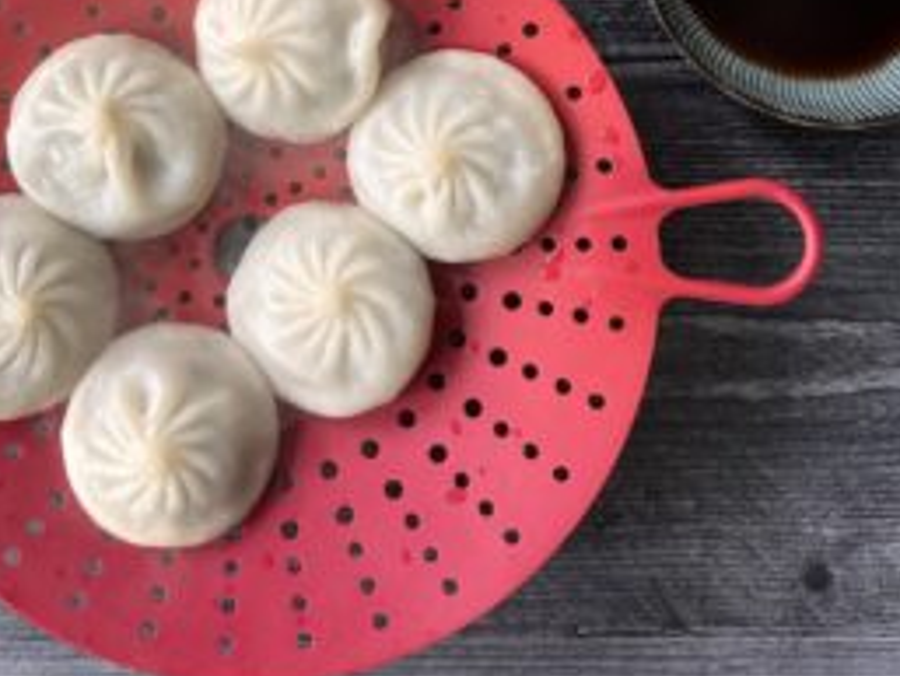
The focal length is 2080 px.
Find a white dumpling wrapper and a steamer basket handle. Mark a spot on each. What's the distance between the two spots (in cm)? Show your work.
White dumpling wrapper: at (5, 309), depth ≈ 52.8 cm
Steamer basket handle: at (747, 288), depth ≈ 50.2 cm
Gap across the image ≈ 18.3 cm
Depth gap = 52.8 - 50.2 = 2.6 cm
Straight-line distance = √(gap across the image² + depth gap²) = √(18.3² + 2.6²) = 18.5 cm
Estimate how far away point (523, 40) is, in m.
0.546
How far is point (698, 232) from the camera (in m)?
0.566
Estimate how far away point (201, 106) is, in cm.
55.1
